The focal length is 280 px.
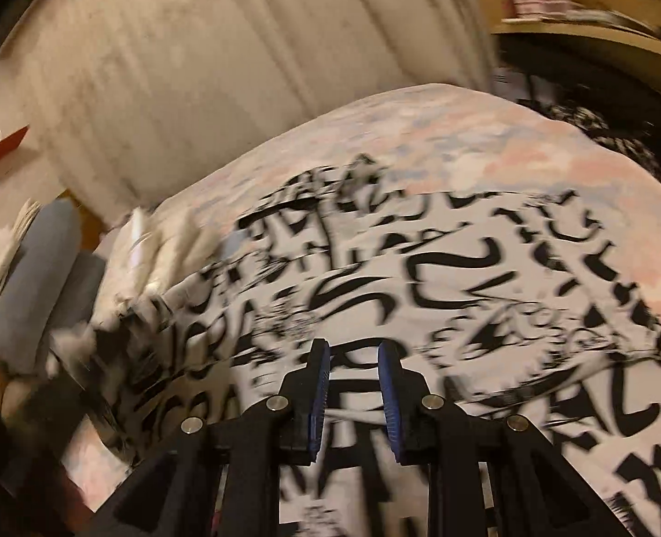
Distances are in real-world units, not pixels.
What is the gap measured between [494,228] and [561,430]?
0.28m

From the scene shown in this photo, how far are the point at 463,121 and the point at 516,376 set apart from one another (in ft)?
2.40

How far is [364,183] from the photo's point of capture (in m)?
0.60

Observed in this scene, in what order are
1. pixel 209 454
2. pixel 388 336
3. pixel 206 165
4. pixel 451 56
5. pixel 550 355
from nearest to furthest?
pixel 209 454 < pixel 550 355 < pixel 388 336 < pixel 451 56 < pixel 206 165

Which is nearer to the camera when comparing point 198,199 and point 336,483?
point 336,483

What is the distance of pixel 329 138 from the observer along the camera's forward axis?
983 millimetres

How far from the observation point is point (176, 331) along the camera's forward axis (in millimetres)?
454

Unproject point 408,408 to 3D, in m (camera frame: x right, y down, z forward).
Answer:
(0.024, 0.044, 0.079)

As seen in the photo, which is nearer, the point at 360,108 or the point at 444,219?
the point at 444,219

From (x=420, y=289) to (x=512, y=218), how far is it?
0.588ft

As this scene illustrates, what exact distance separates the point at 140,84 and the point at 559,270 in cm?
209.9

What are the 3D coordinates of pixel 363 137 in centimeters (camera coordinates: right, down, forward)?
(10.2, -42.6, 84.6)

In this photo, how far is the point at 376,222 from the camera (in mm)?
471

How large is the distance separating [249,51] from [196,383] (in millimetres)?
1647

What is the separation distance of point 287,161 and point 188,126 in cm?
102.5

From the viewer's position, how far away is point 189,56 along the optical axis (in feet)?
3.77

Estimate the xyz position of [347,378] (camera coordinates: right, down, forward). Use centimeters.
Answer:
(1.8, 11.5, 28.1)

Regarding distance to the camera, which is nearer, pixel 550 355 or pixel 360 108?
pixel 550 355

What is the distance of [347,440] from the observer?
0.23m

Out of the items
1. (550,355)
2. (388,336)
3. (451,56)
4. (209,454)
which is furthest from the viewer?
(451,56)

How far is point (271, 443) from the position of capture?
65mm

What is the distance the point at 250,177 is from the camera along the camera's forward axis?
3.375ft

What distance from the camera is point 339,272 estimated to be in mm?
412
